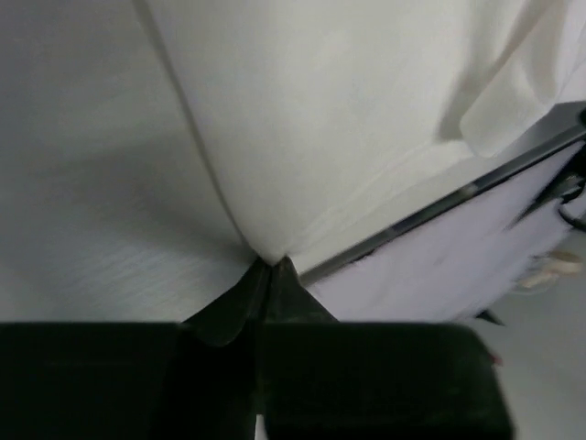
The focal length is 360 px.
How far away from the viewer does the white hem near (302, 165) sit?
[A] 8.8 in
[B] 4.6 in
B
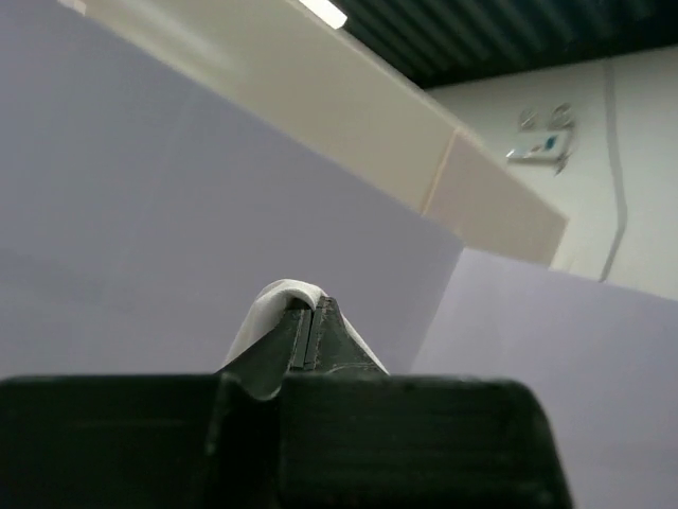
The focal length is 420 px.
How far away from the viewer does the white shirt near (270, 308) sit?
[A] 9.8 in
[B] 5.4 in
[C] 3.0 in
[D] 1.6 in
B
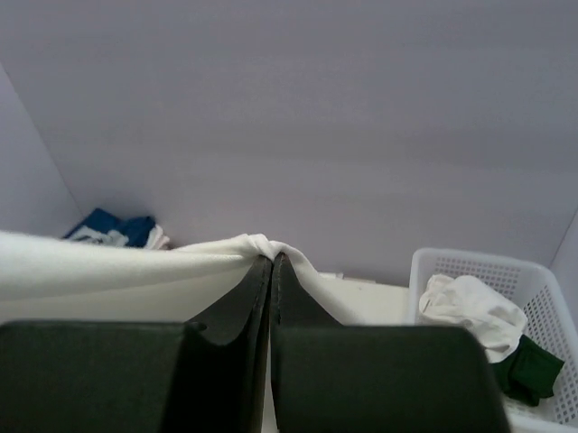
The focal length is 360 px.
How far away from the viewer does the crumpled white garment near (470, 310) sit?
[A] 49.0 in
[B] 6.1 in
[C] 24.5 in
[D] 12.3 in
C
